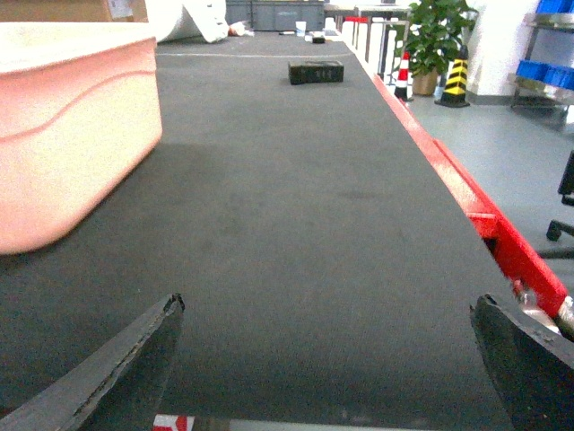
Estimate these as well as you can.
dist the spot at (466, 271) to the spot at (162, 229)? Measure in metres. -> 0.255 m
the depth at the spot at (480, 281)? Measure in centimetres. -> 26.5 cm
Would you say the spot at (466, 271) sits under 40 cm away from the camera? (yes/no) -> yes
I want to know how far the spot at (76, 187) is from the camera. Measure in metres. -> 0.294 m
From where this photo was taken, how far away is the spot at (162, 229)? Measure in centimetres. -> 32.0 cm
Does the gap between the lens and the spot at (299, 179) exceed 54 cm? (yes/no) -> no
